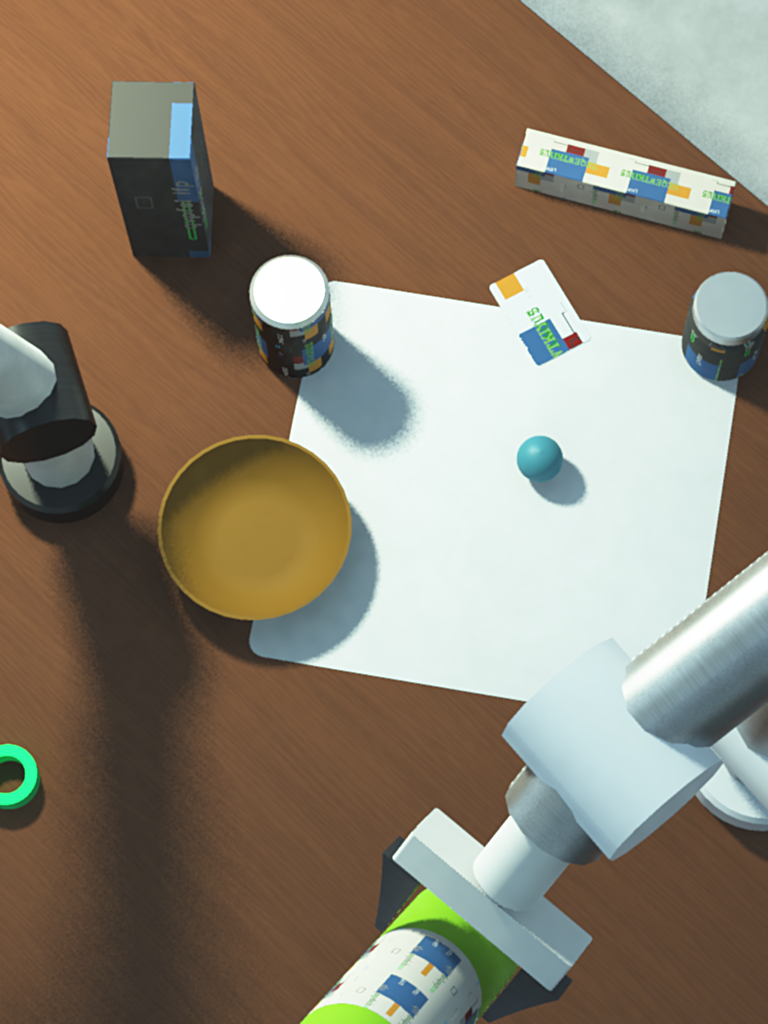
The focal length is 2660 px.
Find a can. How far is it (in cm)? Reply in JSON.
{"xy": [292, 316], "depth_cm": 218.6}
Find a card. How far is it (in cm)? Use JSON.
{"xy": [539, 312], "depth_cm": 231.4}
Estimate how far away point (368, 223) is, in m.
2.344
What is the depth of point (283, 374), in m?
2.291
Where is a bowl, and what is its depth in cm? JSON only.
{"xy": [254, 527], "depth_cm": 225.4}
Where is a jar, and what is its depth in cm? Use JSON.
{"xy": [725, 326], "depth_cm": 220.5}
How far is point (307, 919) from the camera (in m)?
2.155
